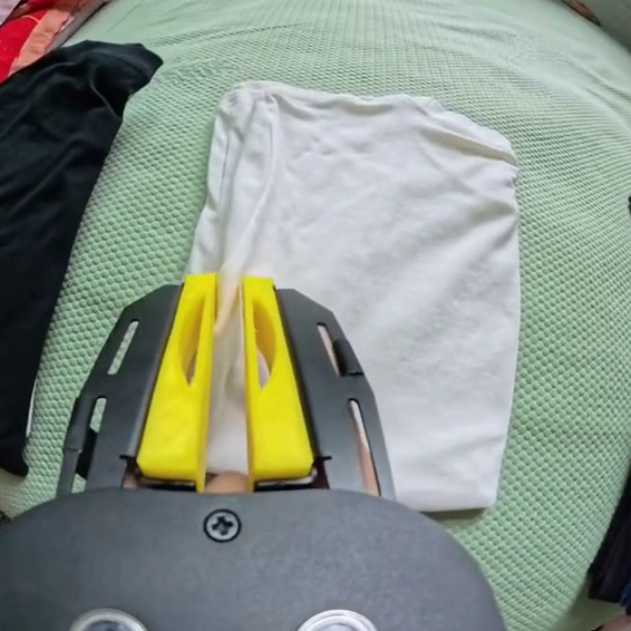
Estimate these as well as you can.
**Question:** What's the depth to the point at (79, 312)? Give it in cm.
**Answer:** Roughly 20.8 cm

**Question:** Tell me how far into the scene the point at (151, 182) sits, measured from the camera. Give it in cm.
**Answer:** Roughly 24.2 cm

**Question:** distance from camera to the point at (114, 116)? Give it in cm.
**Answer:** Roughly 21.0 cm

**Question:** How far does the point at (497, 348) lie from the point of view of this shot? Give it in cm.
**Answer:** Roughly 23.1 cm

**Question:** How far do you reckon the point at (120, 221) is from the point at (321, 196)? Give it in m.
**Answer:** Roughly 0.176 m

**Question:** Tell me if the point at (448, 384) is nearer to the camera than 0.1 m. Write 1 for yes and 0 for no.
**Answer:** 0

